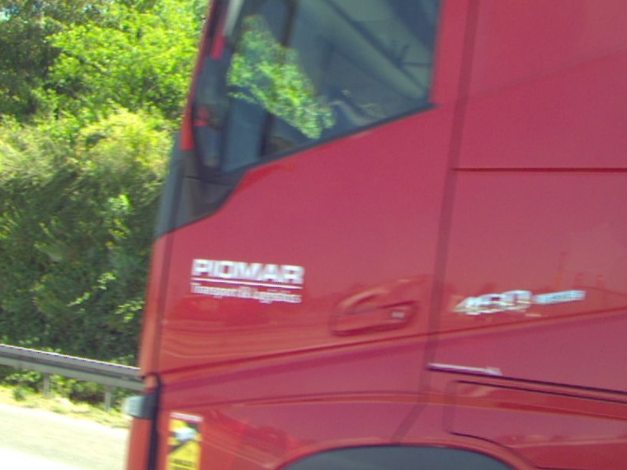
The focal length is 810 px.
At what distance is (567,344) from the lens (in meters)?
2.37

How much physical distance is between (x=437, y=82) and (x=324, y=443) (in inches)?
45.6

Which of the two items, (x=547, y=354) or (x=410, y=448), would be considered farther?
(x=410, y=448)

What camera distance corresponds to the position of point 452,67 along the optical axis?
244 centimetres

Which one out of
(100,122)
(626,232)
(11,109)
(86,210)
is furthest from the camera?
(11,109)

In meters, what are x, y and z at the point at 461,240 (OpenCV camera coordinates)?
(0.46, 0.02, 2.58)

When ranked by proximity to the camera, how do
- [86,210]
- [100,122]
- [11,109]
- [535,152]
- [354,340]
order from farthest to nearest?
1. [11,109]
2. [100,122]
3. [86,210]
4. [354,340]
5. [535,152]

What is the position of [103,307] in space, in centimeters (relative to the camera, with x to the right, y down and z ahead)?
(-413, 138, 1571)

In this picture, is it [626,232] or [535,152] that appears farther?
[535,152]

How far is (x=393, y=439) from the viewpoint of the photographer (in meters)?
2.58

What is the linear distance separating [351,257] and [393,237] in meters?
0.16

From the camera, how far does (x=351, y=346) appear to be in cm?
273

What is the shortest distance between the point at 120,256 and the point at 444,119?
14.1m

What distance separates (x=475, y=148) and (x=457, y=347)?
0.62 metres

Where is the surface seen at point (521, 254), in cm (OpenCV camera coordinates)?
(62, 6, 247)

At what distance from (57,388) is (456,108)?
13.1 meters

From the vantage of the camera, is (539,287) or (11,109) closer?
(539,287)

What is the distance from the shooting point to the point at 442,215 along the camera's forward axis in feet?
8.54

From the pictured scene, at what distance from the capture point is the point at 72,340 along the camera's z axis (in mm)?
15529

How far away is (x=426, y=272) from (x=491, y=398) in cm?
44

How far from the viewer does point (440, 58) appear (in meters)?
2.45

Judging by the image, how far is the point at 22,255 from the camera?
1748 cm

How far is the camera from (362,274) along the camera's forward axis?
108 inches
